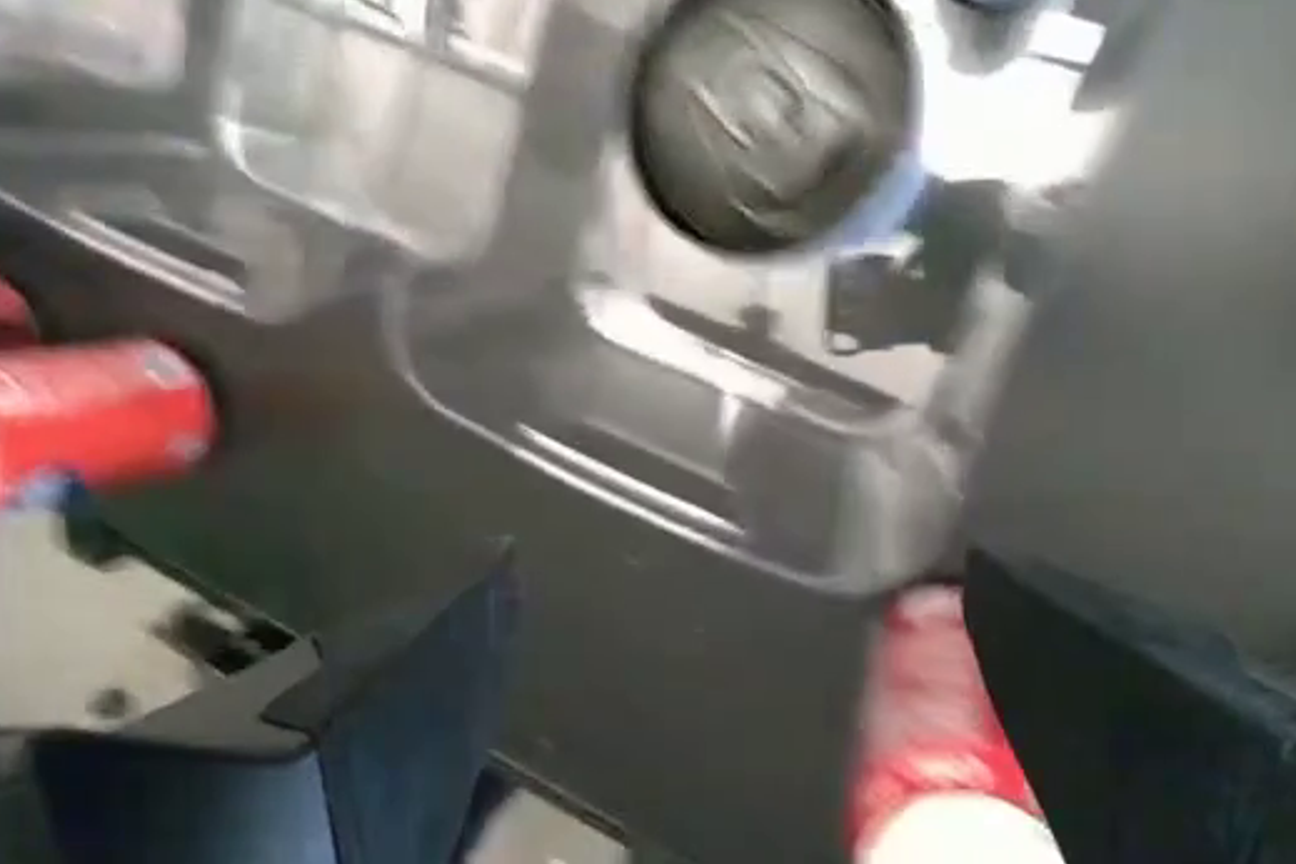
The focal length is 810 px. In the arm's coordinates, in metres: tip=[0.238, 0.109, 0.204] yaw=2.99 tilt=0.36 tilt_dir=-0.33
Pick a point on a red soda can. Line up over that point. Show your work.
Red soda can: at (945, 802)
Spot straight below the gripper: (894, 319)
Offset right in the picture ≈ 0.033 m
Offset up in the picture ≈ -0.102 m
Picture right, in the arm's axes = (cos(yaw), sin(yaw)) = (cos(2.99), sin(2.99)) = (-0.989, 0.151)
Picture up, in the arm's axes = (-sin(yaw), cos(yaw)) = (-0.151, -0.989)
Move = offset right × picture right + offset up × picture up = 0.033 × (-0.989, 0.151) + (-0.102) × (-0.151, -0.989) = (-0.017, 0.106) m
Target = tip + move = (0.238, 0.109) + (-0.017, 0.106) = (0.221, 0.215) m
Distance to move = √((-0.017)² + 0.106²) = 0.107 m
Lined up before moving (within 0.02 m)? 0.107 ≥ 0.02, so no
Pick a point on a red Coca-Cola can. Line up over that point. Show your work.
Red Coca-Cola can: at (6, 428)
Spot straight below the gripper: (894, 319)
Offset right in the picture ≈ -0.327 m
Offset up in the picture ≈ -0.045 m
Picture right, in the arm's axes = (cos(yaw), sin(yaw)) = (cos(2.99), sin(2.99)) = (-0.989, 0.151)
Picture up, in the arm's axes = (-sin(yaw), cos(yaw)) = (-0.151, -0.989)
Move = offset right × picture right + offset up × picture up = -0.327 × (-0.989, 0.151) + (-0.045) × (-0.151, -0.989) = (0.330, -0.005) m
Target = tip + move = (0.238, 0.109) + (0.330, -0.005) = (0.568, 0.104) m
Distance to move = √(0.330² + (-0.005)²) = 0.330 m
Lined up before moving (within 0.02 m)? 0.330 ≥ 0.02, so no
